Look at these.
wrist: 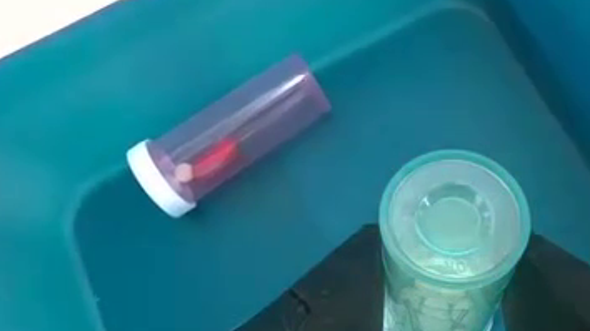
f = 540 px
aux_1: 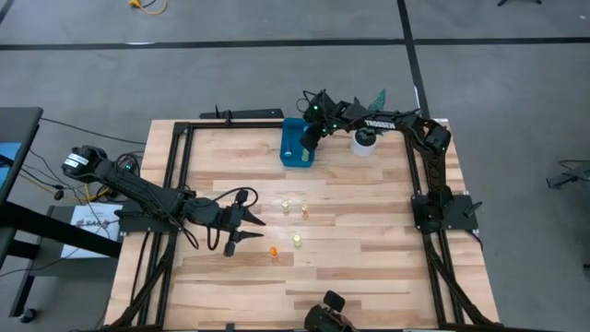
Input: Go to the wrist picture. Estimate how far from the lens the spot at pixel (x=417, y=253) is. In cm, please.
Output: Depth: 7.7 cm.
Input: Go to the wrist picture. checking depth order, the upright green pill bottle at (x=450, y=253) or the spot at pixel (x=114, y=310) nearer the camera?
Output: The upright green pill bottle at (x=450, y=253), it seems.
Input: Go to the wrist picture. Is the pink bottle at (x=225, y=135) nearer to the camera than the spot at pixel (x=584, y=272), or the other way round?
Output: The spot at pixel (x=584, y=272), it seems.
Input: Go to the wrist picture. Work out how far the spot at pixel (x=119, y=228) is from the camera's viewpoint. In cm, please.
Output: Close to 20.1 cm.
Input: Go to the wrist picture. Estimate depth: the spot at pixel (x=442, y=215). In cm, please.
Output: That's 7.9 cm.
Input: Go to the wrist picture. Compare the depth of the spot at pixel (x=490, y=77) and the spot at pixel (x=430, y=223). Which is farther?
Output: The spot at pixel (x=490, y=77) is deeper.
